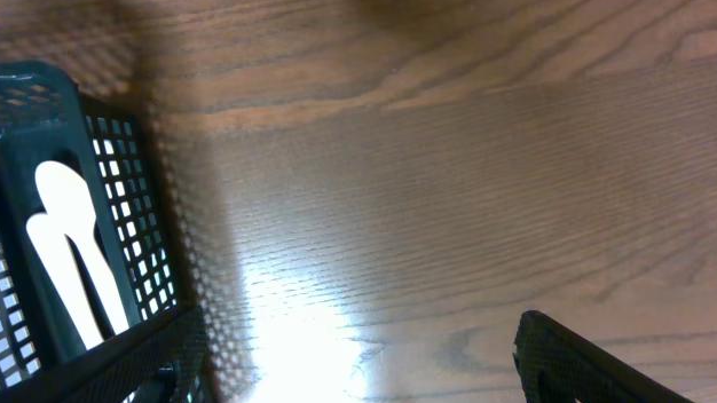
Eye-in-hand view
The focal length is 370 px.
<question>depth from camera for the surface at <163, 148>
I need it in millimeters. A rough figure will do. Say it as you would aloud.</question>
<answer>two hundred sixty-two millimetres</answer>
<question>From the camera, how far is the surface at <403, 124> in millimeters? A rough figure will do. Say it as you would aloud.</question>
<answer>two hundred seventy millimetres</answer>
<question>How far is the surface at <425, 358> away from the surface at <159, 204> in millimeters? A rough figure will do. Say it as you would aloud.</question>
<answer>two hundred thirty-five millimetres</answer>
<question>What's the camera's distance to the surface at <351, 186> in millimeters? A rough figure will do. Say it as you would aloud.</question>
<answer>two hundred seventy-five millimetres</answer>
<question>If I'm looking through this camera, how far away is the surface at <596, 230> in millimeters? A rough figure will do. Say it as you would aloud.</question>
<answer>two hundred ninety-two millimetres</answer>
